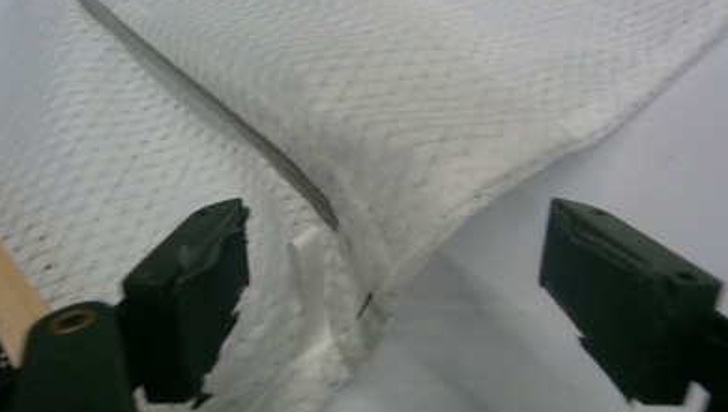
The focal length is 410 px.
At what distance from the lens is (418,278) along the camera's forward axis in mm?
141

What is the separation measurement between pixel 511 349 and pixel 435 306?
0.027 m

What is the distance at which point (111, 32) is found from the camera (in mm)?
198

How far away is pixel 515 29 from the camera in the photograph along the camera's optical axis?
0.197 m

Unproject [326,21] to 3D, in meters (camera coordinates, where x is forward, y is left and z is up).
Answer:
(0.196, 0.018, 0.090)

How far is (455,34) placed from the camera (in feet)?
0.635

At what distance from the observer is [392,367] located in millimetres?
128

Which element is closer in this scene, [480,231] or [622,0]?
[480,231]

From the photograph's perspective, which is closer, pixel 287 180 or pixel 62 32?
pixel 287 180

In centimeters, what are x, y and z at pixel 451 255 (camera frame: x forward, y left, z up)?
(14.5, -3.1, -1.8)

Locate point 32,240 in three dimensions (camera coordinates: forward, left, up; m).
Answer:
(0.141, 0.116, -0.012)

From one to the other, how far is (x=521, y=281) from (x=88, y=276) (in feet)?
0.463

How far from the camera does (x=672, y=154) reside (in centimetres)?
16.2

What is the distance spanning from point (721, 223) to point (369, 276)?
133 mm

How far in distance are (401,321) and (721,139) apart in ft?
0.492

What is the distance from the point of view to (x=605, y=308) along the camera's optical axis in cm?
7.7

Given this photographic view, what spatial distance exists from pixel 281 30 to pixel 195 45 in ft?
0.134

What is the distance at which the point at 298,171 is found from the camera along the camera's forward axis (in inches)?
5.92

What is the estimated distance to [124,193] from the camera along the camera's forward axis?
0.494 feet

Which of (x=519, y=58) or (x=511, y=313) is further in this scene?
(x=519, y=58)

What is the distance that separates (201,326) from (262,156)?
0.100m
